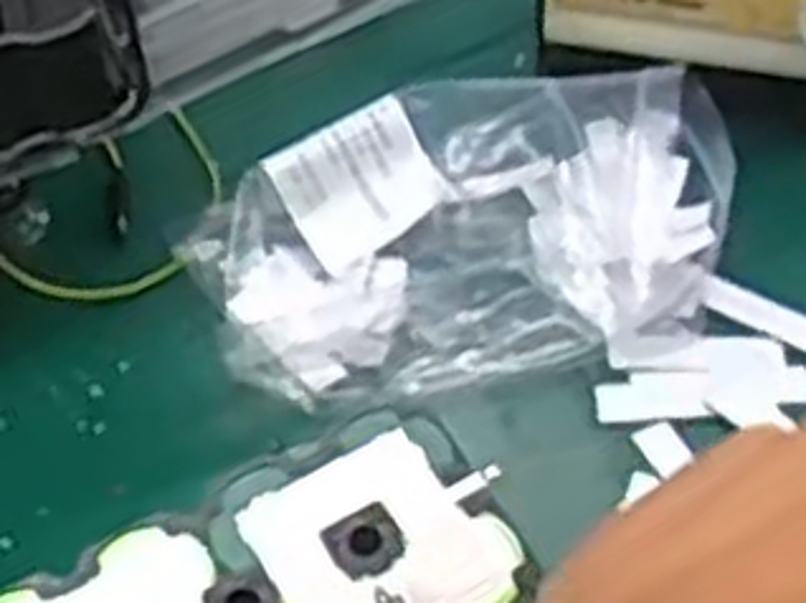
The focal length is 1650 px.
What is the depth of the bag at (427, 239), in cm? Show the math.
Edge pixels: (197, 279), (735, 152)
Actual size ≈ 21.4 cm
Size in the image = √((735 − 197)² + (279 − 152)²) = 553 px
Distance = focal length × actual size / size in the image = 1650 × 21.4 / 553 = 63.9 cm
